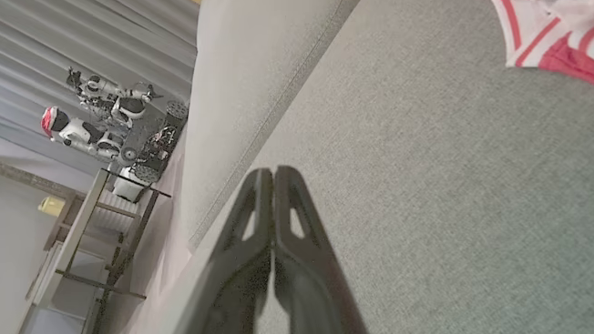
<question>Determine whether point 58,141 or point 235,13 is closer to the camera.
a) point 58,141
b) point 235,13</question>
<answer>b) point 235,13</answer>
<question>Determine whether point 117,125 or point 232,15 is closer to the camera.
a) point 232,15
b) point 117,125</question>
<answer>a) point 232,15</answer>
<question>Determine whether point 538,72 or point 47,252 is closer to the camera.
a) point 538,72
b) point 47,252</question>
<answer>a) point 538,72</answer>
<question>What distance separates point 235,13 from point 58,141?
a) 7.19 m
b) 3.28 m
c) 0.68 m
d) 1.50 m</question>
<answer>b) 3.28 m</answer>
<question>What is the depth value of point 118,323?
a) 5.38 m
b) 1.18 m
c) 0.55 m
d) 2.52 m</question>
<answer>d) 2.52 m</answer>
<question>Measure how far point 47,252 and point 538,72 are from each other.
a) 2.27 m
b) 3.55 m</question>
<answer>b) 3.55 m</answer>
